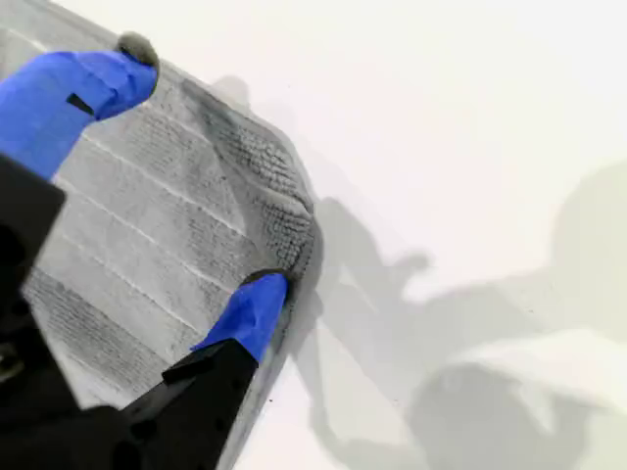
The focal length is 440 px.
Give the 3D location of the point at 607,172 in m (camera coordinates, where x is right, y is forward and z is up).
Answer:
(0.073, 0.112, 0.015)

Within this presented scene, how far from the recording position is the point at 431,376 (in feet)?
0.466

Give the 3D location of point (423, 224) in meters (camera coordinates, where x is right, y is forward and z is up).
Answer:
(0.032, 0.133, 0.003)

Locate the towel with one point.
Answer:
[148,225]

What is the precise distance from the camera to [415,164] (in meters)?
0.130

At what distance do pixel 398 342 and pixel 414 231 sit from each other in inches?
1.47

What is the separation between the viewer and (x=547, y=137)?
0.378 ft

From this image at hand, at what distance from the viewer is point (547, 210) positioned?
0.119 m

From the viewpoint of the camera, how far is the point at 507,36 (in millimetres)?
113

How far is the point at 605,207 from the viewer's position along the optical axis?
11.4 cm

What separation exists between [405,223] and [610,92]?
0.061m

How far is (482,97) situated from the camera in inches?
4.68

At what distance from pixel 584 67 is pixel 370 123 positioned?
55mm

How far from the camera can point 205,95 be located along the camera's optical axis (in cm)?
15.1
